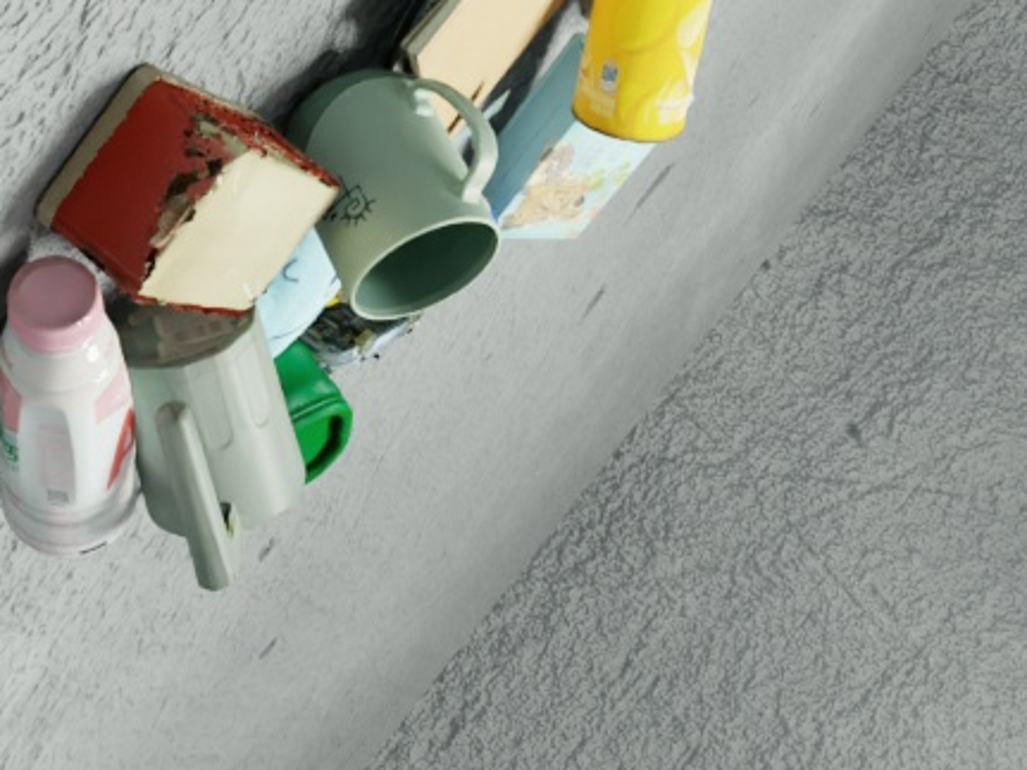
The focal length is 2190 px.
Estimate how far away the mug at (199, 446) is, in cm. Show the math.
Edges: (173, 307), (219, 590)
Physical size ≈ 14.2 cm
Size in pixels = √((219 - 173)² + (590 - 307)²) = 287 px
Depth = focal length · physical size / size in pixels = 2190 · 14.2 / 287 = 108.4 cm
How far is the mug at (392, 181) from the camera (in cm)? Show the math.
Edges: (383, 69), (383, 323)
Physical size ≈ 12.7 cm
Size in pixels = 323 - 69 = 254 px
Depth = focal length · physical size / size in pixels = 2190 · 12.7 / 254 = 109.5 cm
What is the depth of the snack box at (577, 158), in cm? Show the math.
Edges: (579, 38), (508, 239)
Physical size ≈ 13.9 cm
Size in pixels = √((579 - 508)² + (239 - 38)²) = 213 px
Depth = focal length · physical size / size in pixels = 2190 · 13.9 / 213 = 142.9 cm
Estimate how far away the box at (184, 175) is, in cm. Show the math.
Edges: (90, 125), (279, 271)
Physical size ≈ 10.8 cm
Size in pixels = √((279 - 90)² + (271 - 125)²) = 239 px
Depth = focal length · physical size / size in pixels = 2190 · 10.8 / 239 = 99.0 cm
